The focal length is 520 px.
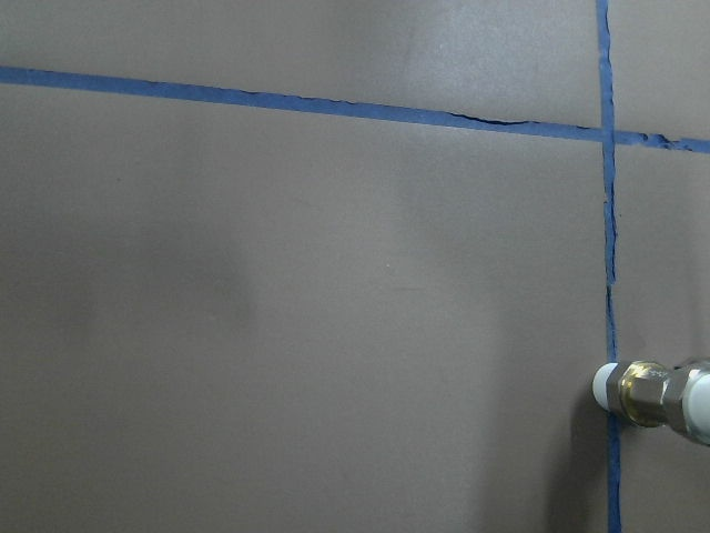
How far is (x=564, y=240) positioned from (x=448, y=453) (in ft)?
0.524

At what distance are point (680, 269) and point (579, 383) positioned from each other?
0.112 metres

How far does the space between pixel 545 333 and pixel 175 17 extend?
30.9 centimetres

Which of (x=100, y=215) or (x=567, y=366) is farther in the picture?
(x=567, y=366)

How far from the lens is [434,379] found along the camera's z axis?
323 millimetres

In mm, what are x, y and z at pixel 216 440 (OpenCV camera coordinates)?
(-80, 99, 298)

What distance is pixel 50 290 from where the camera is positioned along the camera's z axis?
0.292 meters

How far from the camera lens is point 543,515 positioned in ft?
1.066

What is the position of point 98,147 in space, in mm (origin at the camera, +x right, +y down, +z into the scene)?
(-152, -72, 305)

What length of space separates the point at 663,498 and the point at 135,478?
333mm

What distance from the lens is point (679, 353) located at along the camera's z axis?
0.353 m

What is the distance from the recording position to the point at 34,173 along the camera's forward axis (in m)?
0.297

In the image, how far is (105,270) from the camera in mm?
298

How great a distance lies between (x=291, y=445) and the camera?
0.305m

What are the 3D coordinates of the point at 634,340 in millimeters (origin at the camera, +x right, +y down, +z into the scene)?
(188, 48, 348)

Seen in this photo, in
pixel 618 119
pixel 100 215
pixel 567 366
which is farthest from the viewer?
pixel 618 119

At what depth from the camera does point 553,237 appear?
13.66 inches

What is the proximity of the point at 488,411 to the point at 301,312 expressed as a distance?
13.4 cm

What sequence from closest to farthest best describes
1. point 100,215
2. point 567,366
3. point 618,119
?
point 100,215, point 567,366, point 618,119

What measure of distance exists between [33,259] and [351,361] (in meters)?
0.192

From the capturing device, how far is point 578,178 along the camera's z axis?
1.164 feet

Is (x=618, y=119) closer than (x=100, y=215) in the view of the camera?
No

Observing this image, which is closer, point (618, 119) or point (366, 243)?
point (366, 243)
